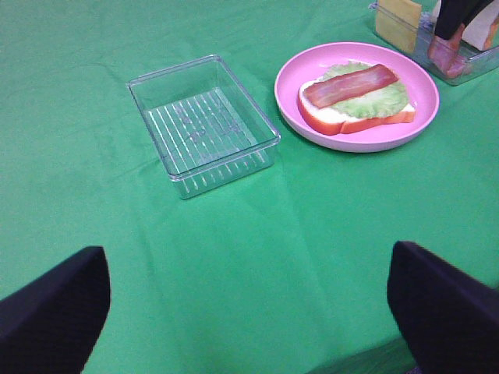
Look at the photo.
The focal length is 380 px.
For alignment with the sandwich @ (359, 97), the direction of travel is right.
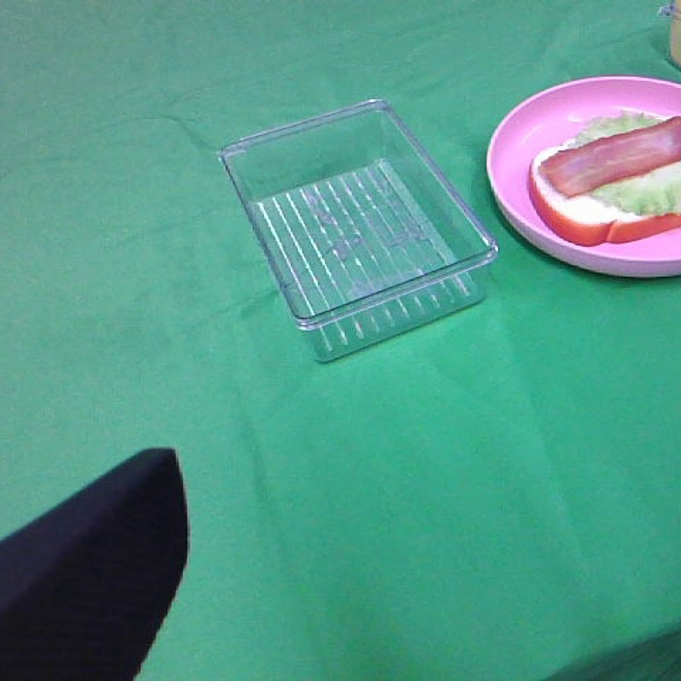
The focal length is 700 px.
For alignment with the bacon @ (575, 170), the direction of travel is right.
